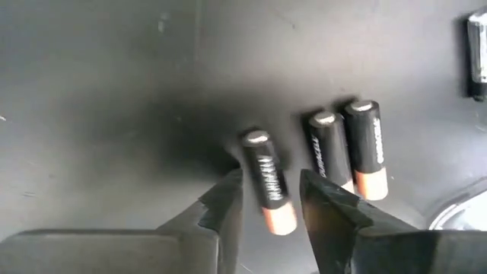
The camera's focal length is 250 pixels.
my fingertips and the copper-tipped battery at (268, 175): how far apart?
roughly 0.2 inches
